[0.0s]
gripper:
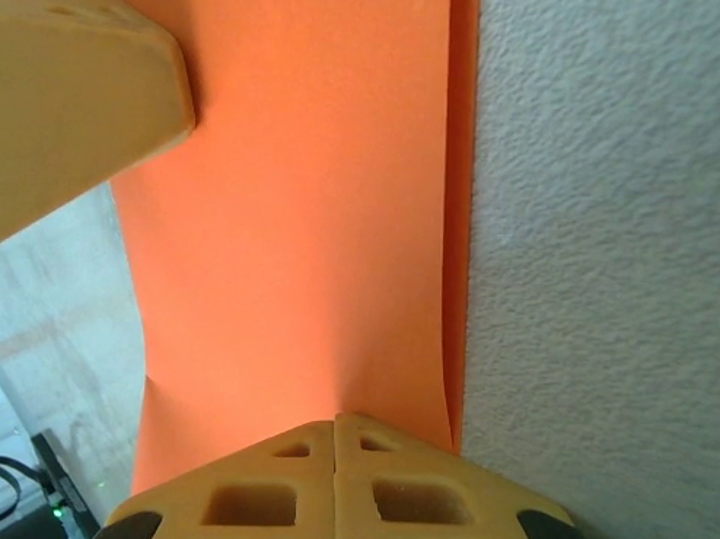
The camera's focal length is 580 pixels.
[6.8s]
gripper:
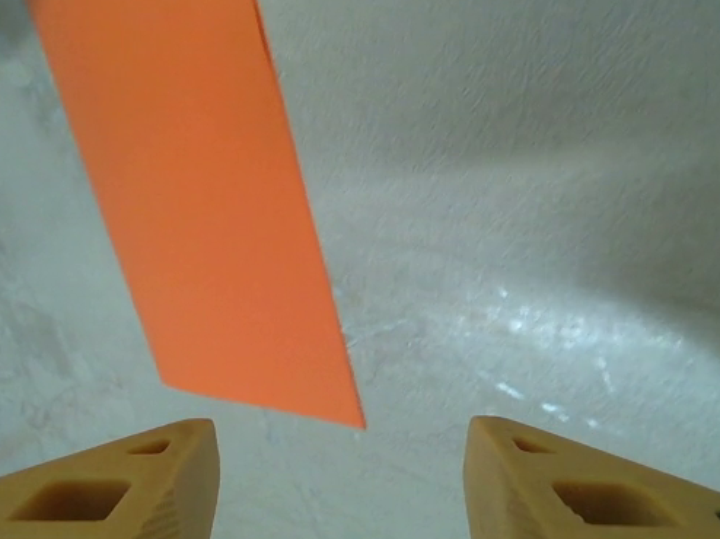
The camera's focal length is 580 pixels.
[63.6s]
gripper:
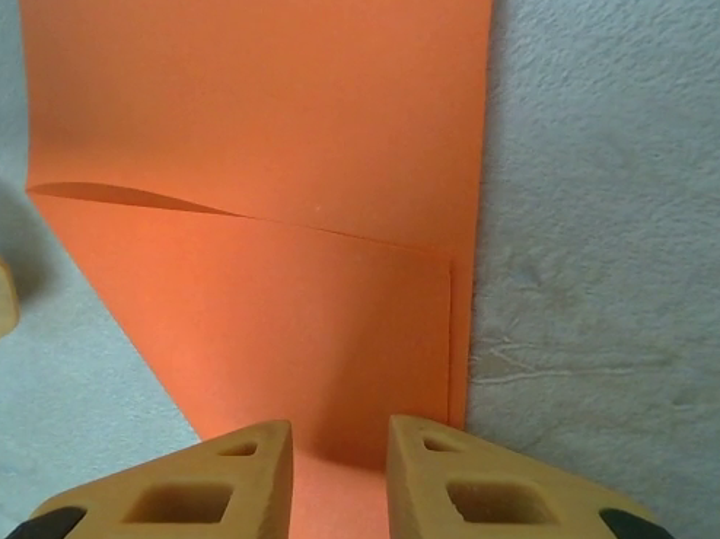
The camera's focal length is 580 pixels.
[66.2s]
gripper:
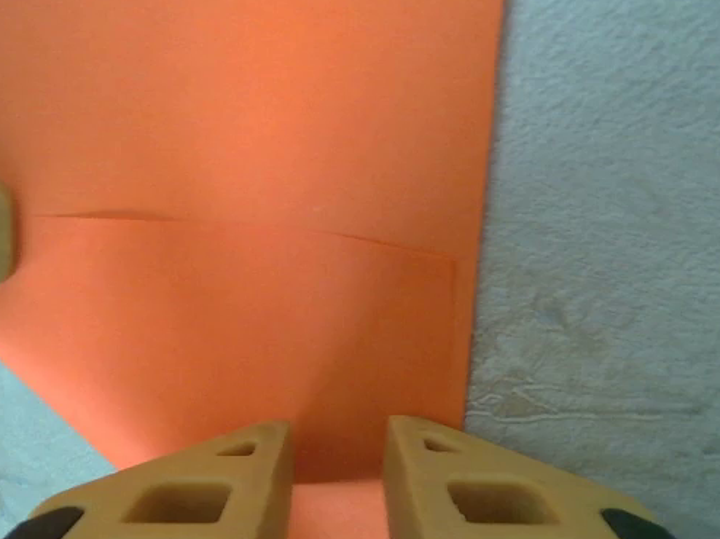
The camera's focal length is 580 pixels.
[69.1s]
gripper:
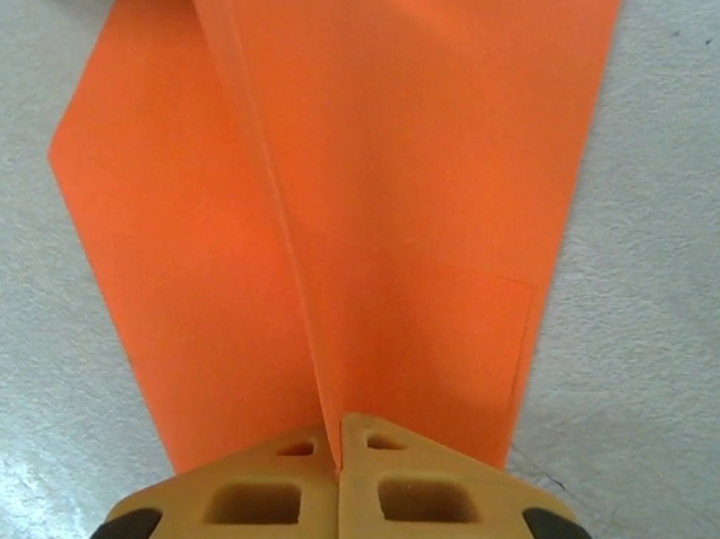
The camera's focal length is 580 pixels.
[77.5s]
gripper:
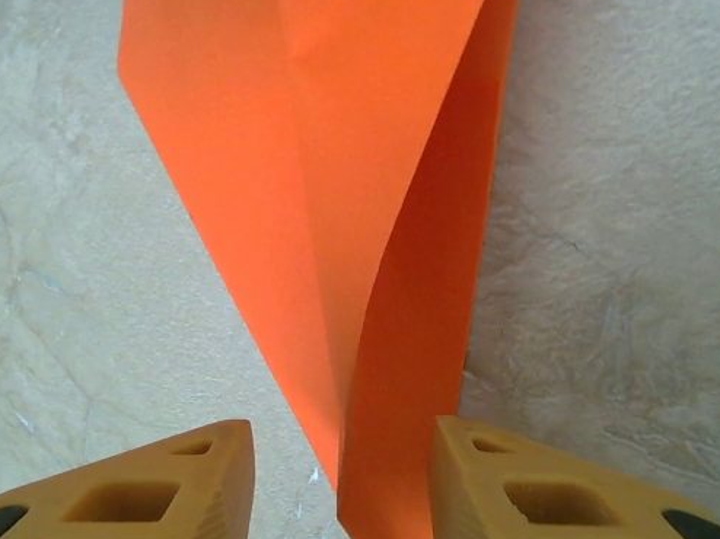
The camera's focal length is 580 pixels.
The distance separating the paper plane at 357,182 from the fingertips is 5 centimeters.
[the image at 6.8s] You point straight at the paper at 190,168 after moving 5 centimeters to the left and 1 centimeter up.
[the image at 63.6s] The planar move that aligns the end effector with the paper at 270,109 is 1 centimeter to the left and 5 centimeters up.
